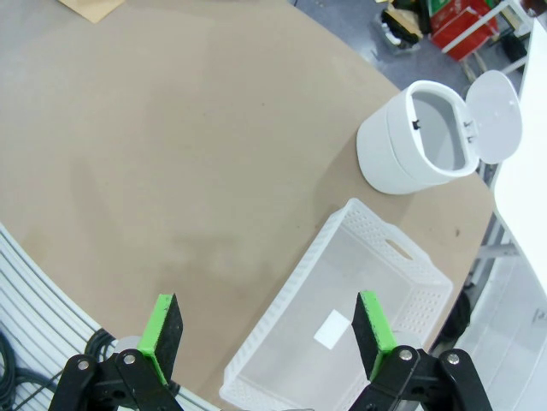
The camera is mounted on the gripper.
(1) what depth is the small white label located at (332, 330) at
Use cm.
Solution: 42.4
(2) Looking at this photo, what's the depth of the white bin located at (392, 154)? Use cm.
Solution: 38.0
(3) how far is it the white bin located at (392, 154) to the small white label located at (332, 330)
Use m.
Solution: 0.259
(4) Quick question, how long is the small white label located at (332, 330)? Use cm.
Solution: 5.2
